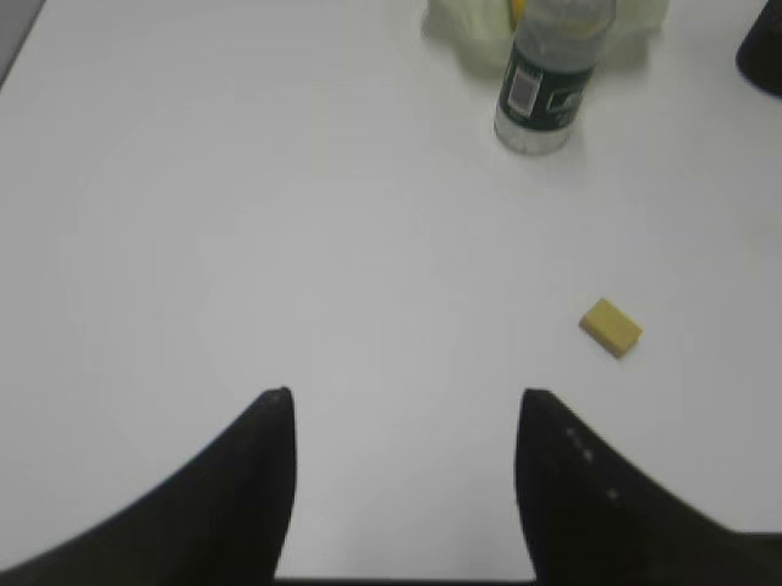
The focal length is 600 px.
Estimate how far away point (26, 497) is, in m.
0.309
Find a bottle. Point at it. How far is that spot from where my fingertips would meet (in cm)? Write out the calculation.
Where the fingertips would meet: pixel (404, 449), depth ≈ 12.0 cm
Bottle: pixel (560, 33), depth ≈ 37.2 cm
Ahead = object depth − fingertip depth = 37.2 − 12.0 = 25.2 cm
Right of the fingertips ≈ 10.1 cm
Down from the fingertips ≈ -18.2 cm
Straight-line distance = √(ahead² + right² + down²) = √(25.2² + 10.1² + (-18.2)²) = 32.7 cm
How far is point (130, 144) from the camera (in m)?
0.442
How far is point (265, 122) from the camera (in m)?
0.461
